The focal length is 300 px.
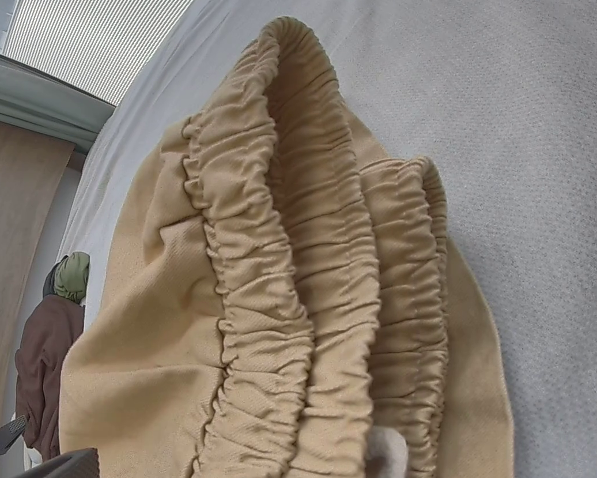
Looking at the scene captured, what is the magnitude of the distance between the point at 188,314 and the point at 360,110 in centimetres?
12.7

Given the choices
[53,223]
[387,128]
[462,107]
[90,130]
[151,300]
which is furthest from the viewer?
[90,130]

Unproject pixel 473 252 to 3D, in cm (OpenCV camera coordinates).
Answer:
(5.7, 0.3, 9.4)

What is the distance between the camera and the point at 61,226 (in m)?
0.949

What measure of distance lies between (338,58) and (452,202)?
123mm

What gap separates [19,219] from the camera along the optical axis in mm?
815

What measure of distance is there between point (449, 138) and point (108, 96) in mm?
1455

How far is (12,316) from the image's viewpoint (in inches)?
25.74

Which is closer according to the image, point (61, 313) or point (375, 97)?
point (375, 97)

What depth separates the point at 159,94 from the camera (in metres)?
0.483

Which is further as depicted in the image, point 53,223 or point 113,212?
point 53,223

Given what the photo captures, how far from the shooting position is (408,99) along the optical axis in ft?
0.438

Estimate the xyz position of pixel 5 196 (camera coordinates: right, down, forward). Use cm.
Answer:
(-107.7, -22.5, 80.6)

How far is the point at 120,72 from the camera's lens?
1.056m

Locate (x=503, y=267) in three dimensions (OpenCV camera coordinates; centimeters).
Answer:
(6.4, 0.6, 8.6)

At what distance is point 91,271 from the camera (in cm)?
43.6

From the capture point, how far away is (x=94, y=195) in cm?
59.8

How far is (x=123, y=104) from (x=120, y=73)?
1.044ft

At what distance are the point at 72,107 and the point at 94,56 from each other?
0.758 feet

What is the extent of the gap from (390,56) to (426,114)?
49 mm

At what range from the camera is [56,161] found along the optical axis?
1.037m

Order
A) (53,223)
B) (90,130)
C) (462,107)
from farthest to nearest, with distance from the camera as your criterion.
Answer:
(90,130)
(53,223)
(462,107)

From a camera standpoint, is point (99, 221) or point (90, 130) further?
point (90, 130)
